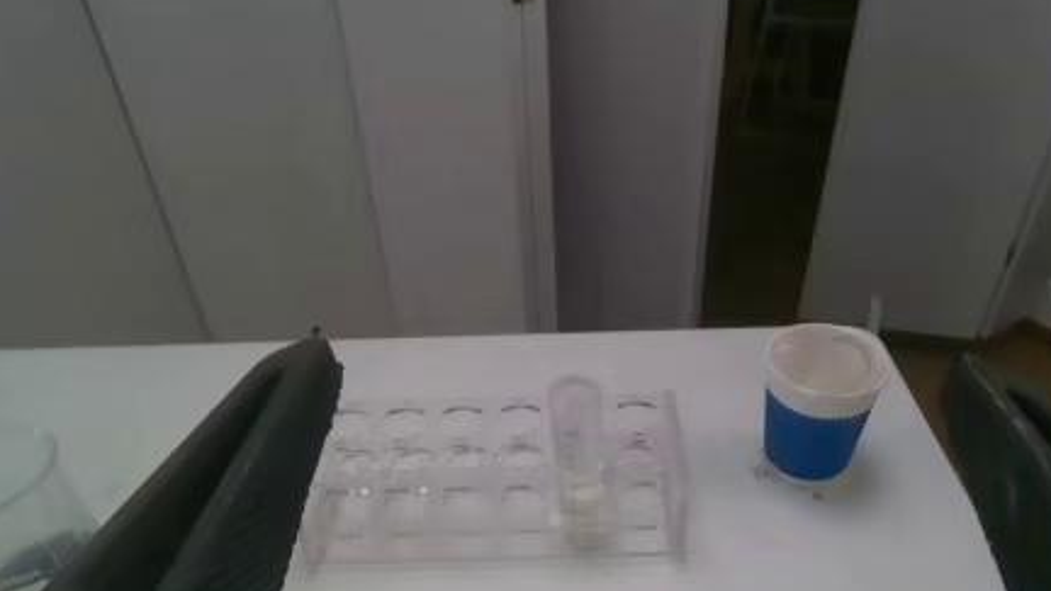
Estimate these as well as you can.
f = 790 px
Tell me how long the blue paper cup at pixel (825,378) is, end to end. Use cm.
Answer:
10.4 centimetres
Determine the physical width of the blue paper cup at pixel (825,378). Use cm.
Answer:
6.3 centimetres
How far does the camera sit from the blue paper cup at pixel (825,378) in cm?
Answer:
51.3 centimetres
